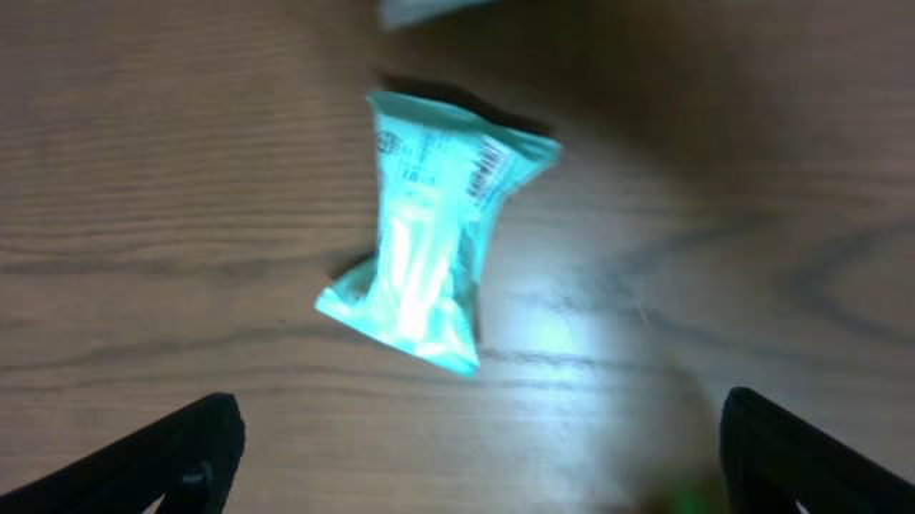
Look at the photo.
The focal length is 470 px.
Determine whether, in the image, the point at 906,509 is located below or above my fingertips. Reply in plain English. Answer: In the image, the point at 906,509 is below the fingertips.
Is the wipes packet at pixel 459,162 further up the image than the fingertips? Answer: Yes.
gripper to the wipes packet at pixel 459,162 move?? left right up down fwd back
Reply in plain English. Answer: About 0.000 meters to the right, 0.022 meters up and 0.126 meters forward.
